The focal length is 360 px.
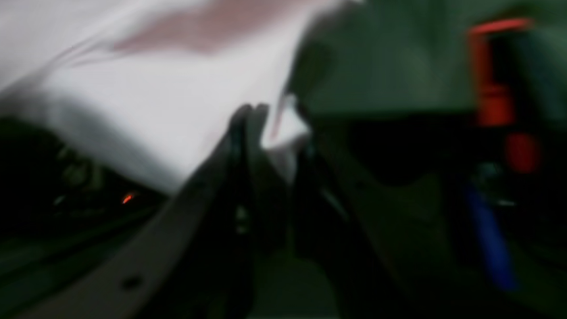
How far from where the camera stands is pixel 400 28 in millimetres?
204

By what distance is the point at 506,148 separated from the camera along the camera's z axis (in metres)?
0.187

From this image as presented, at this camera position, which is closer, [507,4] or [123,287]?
[123,287]

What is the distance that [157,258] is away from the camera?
0.209ft

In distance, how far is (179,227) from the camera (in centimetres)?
7.1

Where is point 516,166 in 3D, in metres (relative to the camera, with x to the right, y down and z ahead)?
(0.116, 0.004, 0.180)

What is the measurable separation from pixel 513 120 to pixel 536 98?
0.046ft

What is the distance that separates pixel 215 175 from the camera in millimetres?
87

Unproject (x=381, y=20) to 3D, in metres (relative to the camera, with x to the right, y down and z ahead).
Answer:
(0.056, -0.079, 0.205)

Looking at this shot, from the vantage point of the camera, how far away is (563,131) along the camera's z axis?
0.539 feet

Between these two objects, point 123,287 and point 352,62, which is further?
point 352,62

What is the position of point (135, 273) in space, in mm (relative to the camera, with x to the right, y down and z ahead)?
(-25, 19, 61)

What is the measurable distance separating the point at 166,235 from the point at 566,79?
22.8 cm

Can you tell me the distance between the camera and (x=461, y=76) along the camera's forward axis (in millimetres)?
203

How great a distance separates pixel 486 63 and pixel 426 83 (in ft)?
0.102

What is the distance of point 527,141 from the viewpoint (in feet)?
0.560

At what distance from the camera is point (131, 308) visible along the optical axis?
5.3 cm

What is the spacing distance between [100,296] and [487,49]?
0.687 feet

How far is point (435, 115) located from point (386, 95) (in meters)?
0.030

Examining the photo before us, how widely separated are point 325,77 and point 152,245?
16.1 centimetres
